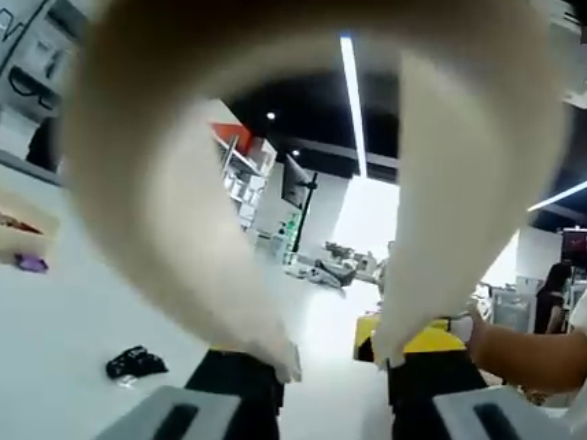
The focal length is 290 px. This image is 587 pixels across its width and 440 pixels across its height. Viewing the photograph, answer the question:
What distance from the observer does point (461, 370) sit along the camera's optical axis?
2.55 inches

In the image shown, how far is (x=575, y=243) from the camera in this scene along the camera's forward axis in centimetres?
165.2

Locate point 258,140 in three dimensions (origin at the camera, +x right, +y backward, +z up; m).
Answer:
(-0.671, -5.220, 1.457)

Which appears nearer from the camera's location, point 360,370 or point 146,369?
point 146,369

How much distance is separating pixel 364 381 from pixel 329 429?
0.115m

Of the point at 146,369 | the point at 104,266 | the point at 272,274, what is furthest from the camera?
the point at 272,274

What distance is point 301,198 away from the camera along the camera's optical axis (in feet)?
7.662

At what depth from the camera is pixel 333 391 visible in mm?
233

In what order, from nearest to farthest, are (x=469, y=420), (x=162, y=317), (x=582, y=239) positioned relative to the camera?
(x=469, y=420)
(x=162, y=317)
(x=582, y=239)

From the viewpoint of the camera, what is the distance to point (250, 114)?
183.41 inches

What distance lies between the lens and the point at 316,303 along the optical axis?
66.7cm

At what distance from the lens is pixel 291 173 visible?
87.42 inches

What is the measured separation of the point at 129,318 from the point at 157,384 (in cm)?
10.6

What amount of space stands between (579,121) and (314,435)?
401.3cm

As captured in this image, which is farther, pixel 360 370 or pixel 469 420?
pixel 360 370

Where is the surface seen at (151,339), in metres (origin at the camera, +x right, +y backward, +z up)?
(-0.131, -0.224, -0.108)

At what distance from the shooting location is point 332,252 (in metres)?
4.101

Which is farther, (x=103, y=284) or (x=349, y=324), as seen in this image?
(x=349, y=324)

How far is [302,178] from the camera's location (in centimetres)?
238.6

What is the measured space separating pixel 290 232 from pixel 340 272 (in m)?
0.396

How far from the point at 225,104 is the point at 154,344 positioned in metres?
4.695

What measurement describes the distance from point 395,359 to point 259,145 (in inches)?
208.80

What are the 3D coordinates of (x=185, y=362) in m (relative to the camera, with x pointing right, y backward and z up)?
(-0.093, -0.210, -0.119)
